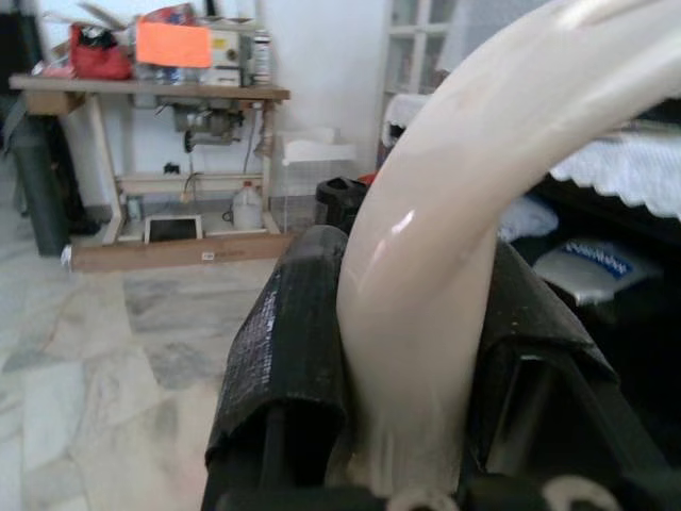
[request] From the point at column 493, row 167, how far is the point at column 149, row 407? (in mm)
[reply] 1198 millimetres.
[request] I'd like to know how much farther the point at column 149, row 407 is than the point at column 512, row 489 from where the camera is. (in mm)
[reply] 1010 millimetres.
[request] Let me check the distance from the point at column 102, row 423 to the point at column 356, row 306. (in mm)
[reply] 1191 millimetres.
[request] Estimate, in the real 3D scene, the distance from the point at column 512, row 489 to the point at column 12, row 350. (in mm)
[reply] 1534 millimetres.
[request] Depth reading at the point at column 493, row 167? (in mm)
[reply] 65 millimetres.
[request] From where this photo was taken, how far away is the point at column 34, row 345? (in mm)
[reply] 1248 millimetres.
[request] please estimate depth for the point at column 356, row 306
(in mm)
[reply] 59 millimetres.
